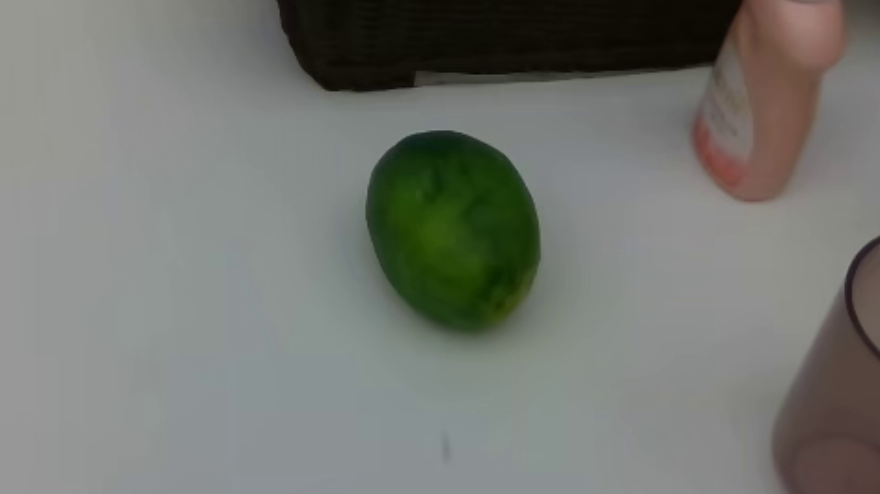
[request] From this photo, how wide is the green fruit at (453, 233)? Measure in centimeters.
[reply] 6.4 centimeters.
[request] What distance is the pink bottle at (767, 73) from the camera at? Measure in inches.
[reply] 17.4 inches.
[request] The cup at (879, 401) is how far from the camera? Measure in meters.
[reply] 0.337 meters.
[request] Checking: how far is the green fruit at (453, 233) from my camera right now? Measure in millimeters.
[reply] 420 millimeters.
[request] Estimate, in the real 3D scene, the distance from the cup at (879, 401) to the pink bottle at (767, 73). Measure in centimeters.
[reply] 16.0 centimeters.
